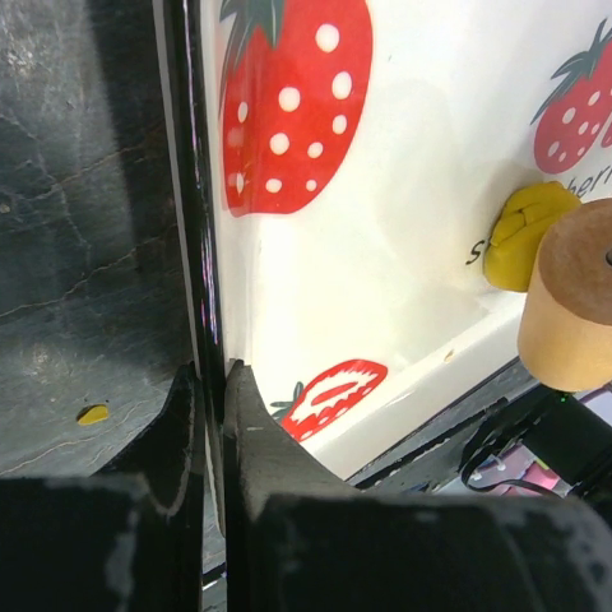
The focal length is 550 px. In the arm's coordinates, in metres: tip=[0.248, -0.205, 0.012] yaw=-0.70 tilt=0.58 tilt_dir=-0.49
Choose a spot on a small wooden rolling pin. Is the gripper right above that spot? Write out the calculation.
Small wooden rolling pin: pixel (603, 305)
Where the gripper would land: (204, 360)
Offset right in the picture ≈ 0.101 m
Offset up in the picture ≈ 0.011 m
Picture right, in the arm's axes = (cos(yaw), sin(yaw)) = (cos(-0.70), sin(-0.70)) = (0.765, -0.644)
Picture up, in the arm's axes = (-sin(yaw), cos(yaw)) = (0.644, 0.765)
Move = offset right * picture right + offset up * picture up = 0.101 * (0.765, -0.644) + 0.011 * (0.644, 0.765) = (0.084, -0.057) m
New position = tip + move = (0.248, -0.205) + (0.084, -0.057) = (0.332, -0.262) m
Length of the move = sqrt(0.084^2 + (-0.057)^2) = 0.102 m
Lined up (within 0.02 m)? 0.102 >= 0.02, so no
